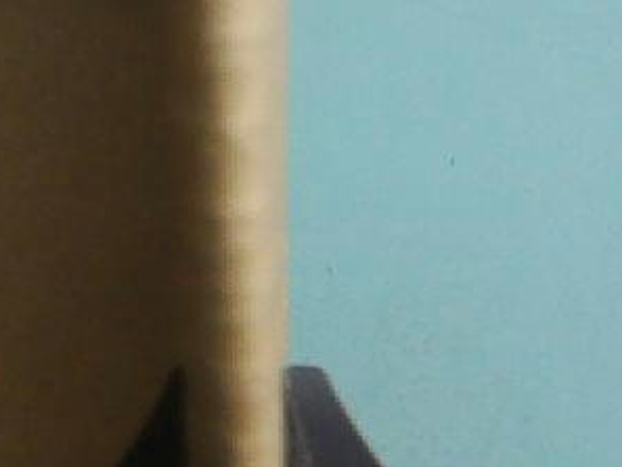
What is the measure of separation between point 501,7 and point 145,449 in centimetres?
48.4

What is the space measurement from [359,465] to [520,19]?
1.575ft

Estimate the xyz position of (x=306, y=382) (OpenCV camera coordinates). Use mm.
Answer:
(-1, 17, 119)

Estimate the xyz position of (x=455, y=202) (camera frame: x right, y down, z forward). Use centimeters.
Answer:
(6.8, -1.5, 49.7)

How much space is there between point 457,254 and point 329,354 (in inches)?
3.21

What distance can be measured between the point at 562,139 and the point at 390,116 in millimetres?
90

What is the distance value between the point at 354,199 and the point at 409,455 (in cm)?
11.6

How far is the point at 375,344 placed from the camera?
46.0 cm

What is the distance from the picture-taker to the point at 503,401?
1.532 ft

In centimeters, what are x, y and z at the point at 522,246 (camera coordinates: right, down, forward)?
(9.9, 0.5, 49.8)

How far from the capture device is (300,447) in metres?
0.099

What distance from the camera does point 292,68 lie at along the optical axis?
19.56 inches

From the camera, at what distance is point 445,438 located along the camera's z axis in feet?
1.486

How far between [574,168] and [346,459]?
1.463 feet

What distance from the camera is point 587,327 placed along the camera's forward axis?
1.614ft

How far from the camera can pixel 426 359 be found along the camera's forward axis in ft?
1.521

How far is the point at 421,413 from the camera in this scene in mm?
454

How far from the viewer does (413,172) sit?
0.496 meters
